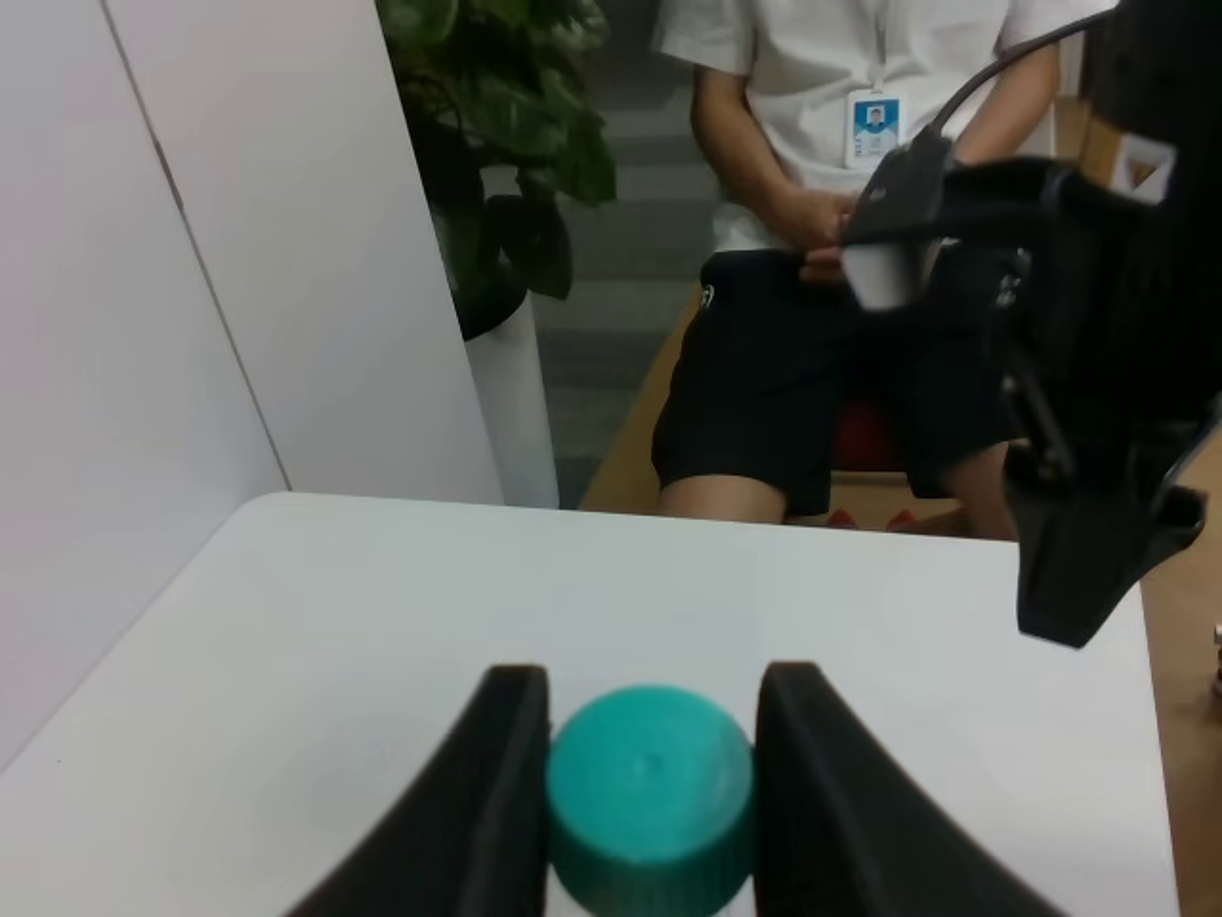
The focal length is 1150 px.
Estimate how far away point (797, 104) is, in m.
1.295
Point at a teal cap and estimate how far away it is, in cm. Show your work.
Pixel: (650, 793)
Edge pixels: (548, 800), (753, 800)
Size in pixels = 753 − 548 = 205 px
True size ≈ 1.9 cm
Depth = focal length × true size / size in pixels = 1150 × 1.9 / 205 = 10.7 cm
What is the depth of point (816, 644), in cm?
62.6
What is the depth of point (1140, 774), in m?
0.532
